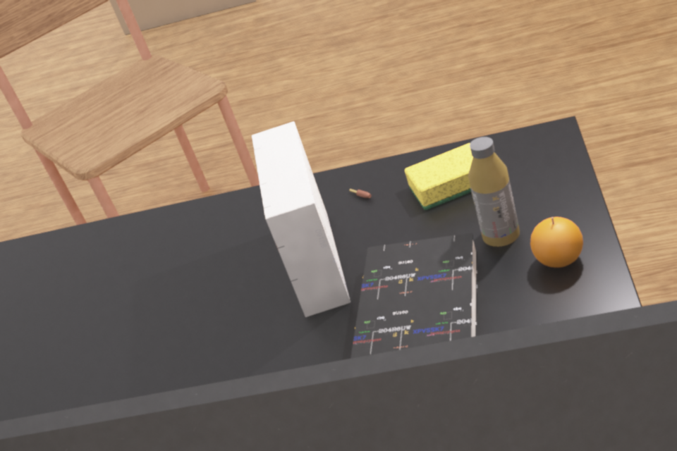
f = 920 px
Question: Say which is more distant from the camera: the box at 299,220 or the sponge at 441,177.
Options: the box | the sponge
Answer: the sponge

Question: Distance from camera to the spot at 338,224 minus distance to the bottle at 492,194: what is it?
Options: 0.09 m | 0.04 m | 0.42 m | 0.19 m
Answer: 0.19 m

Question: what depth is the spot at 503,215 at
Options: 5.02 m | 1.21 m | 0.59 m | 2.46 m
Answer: 1.21 m

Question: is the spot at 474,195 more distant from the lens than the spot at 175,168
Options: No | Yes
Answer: No

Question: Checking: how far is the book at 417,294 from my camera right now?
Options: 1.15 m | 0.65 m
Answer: 1.15 m

